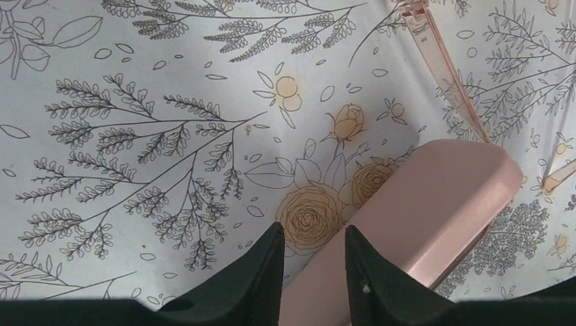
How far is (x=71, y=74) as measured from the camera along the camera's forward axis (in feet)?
0.531

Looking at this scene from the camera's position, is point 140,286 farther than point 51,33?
Yes

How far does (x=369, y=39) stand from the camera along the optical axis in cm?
19.0

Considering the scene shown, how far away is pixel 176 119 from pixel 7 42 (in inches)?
2.56

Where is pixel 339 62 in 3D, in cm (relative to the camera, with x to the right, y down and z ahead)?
(2.6, -5.0, 18.9)

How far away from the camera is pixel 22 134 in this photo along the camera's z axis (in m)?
0.162

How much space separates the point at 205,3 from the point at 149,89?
0.044 meters

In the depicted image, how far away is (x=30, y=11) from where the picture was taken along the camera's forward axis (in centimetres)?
15.3

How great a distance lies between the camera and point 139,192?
7.10 inches

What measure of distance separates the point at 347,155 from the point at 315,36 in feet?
0.208

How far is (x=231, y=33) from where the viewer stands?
0.173 m

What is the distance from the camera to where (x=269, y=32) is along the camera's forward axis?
0.177 meters

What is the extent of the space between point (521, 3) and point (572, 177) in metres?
0.136

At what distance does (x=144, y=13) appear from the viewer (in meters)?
0.163

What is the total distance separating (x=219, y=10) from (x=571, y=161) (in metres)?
0.255

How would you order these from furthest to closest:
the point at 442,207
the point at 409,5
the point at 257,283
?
the point at 409,5 > the point at 442,207 > the point at 257,283

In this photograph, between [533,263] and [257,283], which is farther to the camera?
[533,263]

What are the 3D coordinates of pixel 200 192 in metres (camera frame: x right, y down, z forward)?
(-0.042, 0.015, 0.188)

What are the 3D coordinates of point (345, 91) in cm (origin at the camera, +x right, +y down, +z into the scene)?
(3.0, -3.6, 19.4)

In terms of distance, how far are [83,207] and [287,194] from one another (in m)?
0.094

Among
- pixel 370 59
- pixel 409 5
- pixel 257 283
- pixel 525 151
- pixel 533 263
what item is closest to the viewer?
pixel 257 283

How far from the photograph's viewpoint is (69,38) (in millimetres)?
158

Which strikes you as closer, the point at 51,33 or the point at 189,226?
the point at 51,33
